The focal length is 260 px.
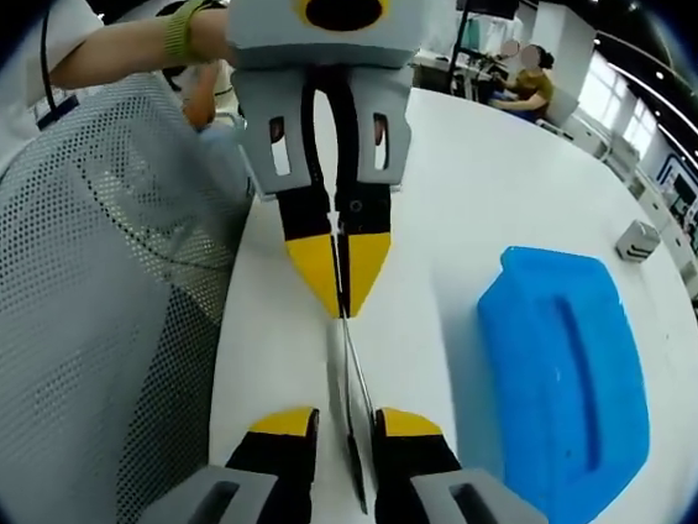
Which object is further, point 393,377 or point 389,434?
point 393,377

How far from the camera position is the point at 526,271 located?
0.441 feet

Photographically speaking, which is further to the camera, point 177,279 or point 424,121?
point 424,121

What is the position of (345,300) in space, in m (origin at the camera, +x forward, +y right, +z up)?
(0.130, -0.002, -0.020)

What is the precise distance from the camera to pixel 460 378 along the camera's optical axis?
132 millimetres

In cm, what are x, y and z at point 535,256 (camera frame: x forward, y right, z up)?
(12.7, 11.2, 0.6)

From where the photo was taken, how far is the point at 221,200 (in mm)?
187

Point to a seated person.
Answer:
(526,84)

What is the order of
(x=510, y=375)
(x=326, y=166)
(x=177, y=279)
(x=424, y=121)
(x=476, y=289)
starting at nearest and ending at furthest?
1. (x=510, y=375)
2. (x=177, y=279)
3. (x=476, y=289)
4. (x=326, y=166)
5. (x=424, y=121)

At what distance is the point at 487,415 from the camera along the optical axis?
11.7 cm

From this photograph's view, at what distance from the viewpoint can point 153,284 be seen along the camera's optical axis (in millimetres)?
126

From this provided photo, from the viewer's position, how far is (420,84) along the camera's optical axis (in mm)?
1973

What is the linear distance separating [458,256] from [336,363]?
123mm

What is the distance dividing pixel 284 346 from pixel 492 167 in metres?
0.326

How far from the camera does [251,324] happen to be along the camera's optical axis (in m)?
0.145

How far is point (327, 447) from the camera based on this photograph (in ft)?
0.348

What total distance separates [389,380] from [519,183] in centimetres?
30.5

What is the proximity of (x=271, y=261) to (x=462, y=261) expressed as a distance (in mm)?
141
